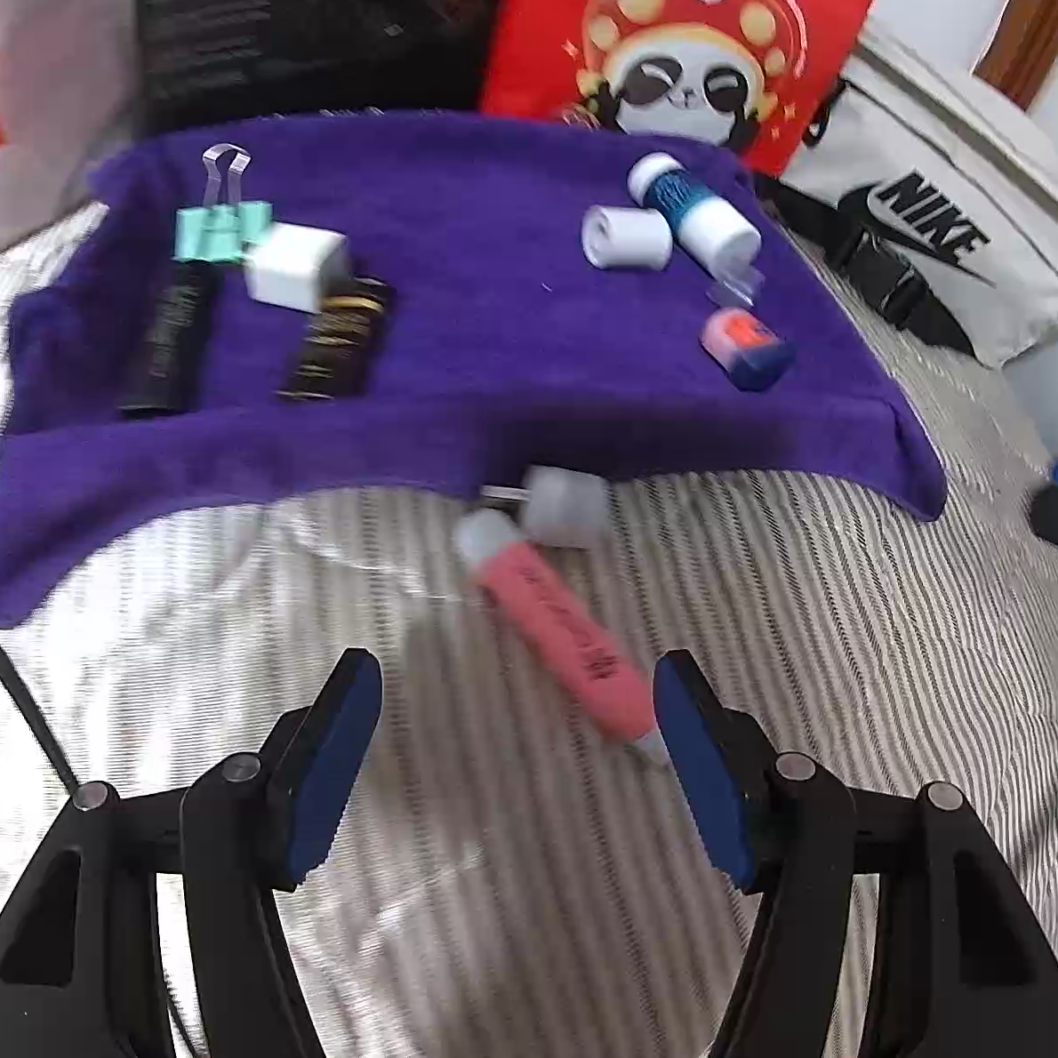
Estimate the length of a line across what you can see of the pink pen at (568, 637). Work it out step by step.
Physical size ≈ 1.7 cm
Endpoints: (542, 660), (590, 619)
Size in pixels = √((590 − 542)² + (660 − 619)²) = 63 px
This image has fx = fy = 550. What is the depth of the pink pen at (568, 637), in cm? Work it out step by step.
Distance = focal length × physical size / size in pixels = 550 × 1.7 / 63 = 14.8 cm
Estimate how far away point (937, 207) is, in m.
0.26
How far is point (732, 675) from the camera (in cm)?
15.8
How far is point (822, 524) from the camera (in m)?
0.19
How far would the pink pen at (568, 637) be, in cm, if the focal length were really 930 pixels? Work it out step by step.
Distance = focal length × physical size / size in pixels = 930 × 1.7 / 63 = 25.1 cm
